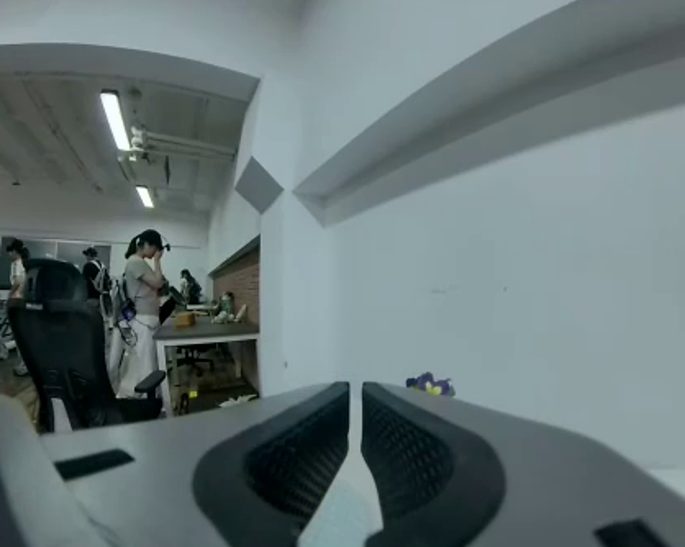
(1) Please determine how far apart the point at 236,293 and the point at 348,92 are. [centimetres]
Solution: 291.1
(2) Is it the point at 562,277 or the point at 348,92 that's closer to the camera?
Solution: point at 562,277
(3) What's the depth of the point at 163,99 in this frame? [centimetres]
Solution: 216.5
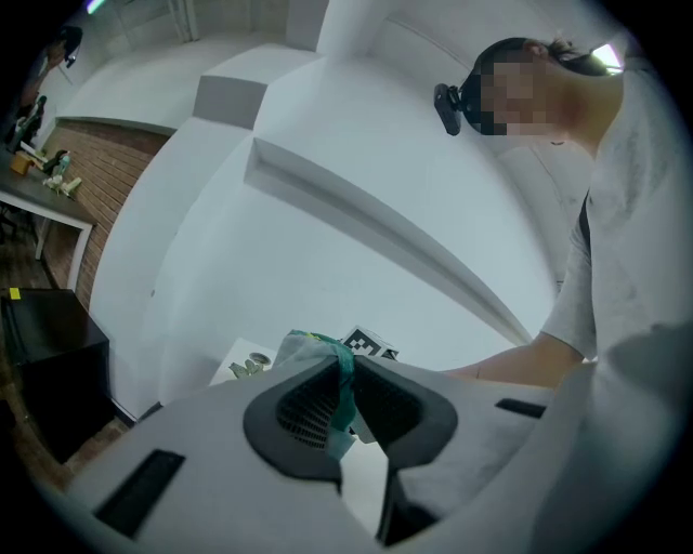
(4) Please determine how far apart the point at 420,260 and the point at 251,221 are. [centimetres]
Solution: 91.5
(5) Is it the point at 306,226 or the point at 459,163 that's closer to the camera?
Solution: point at 306,226
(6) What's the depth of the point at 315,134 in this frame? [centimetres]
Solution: 60.0
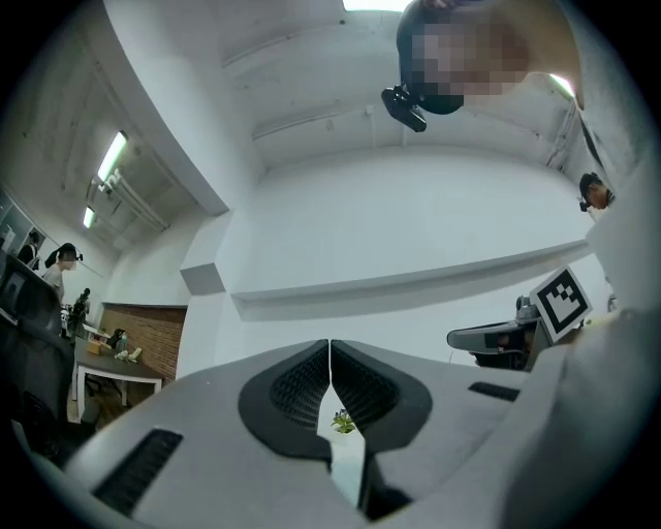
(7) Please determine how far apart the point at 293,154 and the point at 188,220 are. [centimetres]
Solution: 180.2
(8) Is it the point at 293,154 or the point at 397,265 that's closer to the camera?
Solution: point at 397,265
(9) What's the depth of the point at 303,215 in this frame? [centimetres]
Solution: 115.1
